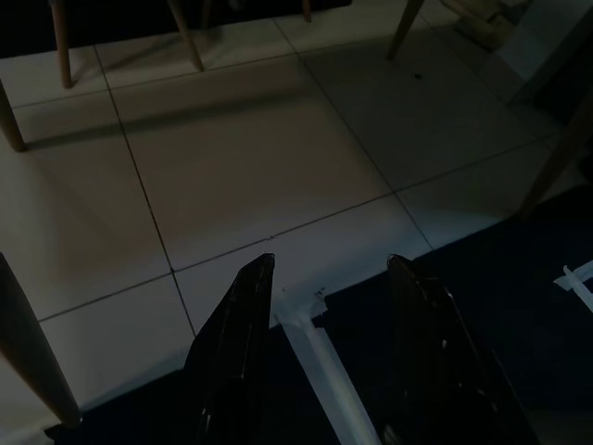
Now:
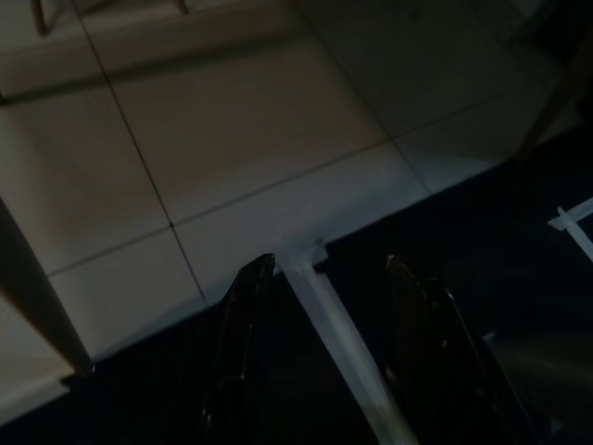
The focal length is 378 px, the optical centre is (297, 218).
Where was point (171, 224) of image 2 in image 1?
[172, 270]
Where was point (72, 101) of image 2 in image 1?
[88, 148]
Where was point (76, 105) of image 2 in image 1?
[91, 152]
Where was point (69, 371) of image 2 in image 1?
[55, 421]
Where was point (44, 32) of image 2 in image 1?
[69, 85]
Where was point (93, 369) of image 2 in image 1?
[80, 419]
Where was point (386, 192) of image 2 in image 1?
[388, 245]
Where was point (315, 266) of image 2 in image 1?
[314, 319]
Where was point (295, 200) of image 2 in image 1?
[296, 251]
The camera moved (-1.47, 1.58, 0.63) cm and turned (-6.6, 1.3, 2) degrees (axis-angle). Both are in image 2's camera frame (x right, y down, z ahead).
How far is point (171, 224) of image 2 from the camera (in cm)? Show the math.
Same point in image 1: (172, 270)
Lens distortion: small
With the camera's turn undone = (172, 270) rotated by (6.6, -1.3, -2) degrees = (165, 231)
Parallax in y = 231 - 224 = 7 px, too small to triangulate
Estimated depth: about 76.9 cm
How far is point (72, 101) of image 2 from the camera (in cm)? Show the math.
Same point in image 1: (88, 148)
Lens distortion: small
With the camera's turn undone = (88, 148) rotated by (6.6, -1.3, -2) degrees = (67, 108)
Parallax in y = 108 - 101 = 7 px, too small to triangulate
Estimated depth: about 84.8 cm
